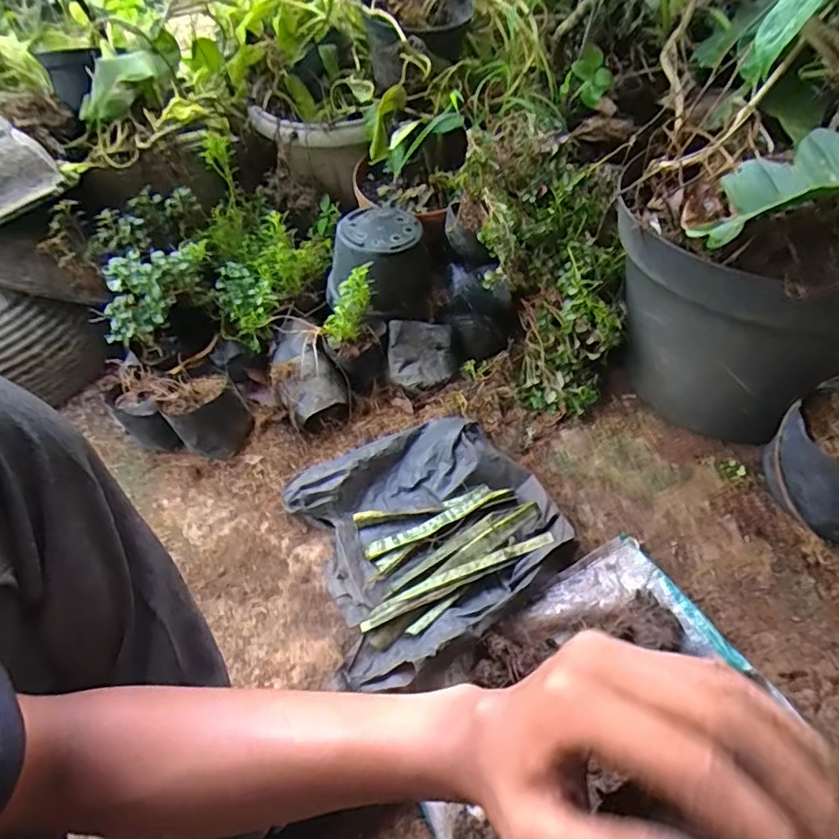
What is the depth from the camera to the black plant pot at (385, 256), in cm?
86.6
